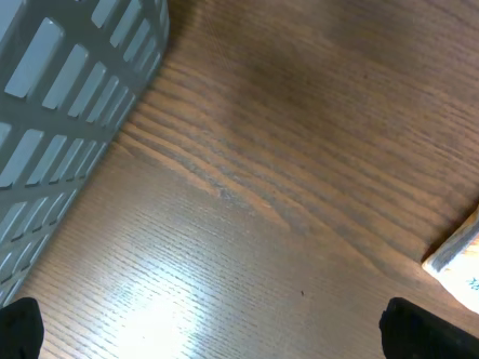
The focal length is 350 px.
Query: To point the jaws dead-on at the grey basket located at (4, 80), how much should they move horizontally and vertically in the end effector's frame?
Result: Move 5.9 cm to the left and 5.7 cm up to align with the grey basket.
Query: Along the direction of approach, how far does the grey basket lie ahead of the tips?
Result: That'd be 3.6 cm.
